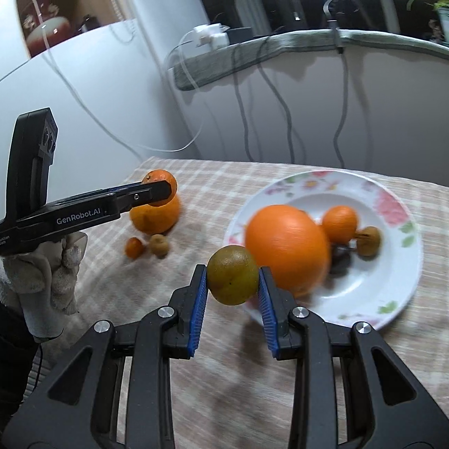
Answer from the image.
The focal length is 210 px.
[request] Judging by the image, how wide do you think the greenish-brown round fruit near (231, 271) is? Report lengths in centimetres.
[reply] around 2.9 cm
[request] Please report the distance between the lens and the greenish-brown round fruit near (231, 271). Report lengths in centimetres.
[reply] around 10.7 cm
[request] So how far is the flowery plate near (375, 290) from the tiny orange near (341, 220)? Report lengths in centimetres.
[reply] around 6.7 cm
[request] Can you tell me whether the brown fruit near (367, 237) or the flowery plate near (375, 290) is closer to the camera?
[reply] the flowery plate
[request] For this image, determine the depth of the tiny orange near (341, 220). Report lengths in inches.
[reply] around 6.5 in
